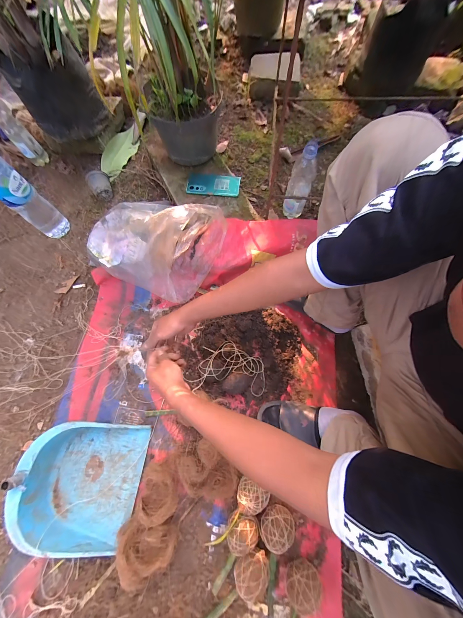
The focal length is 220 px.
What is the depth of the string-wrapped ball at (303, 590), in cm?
44.9
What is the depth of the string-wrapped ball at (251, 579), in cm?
45.3
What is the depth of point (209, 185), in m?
0.685
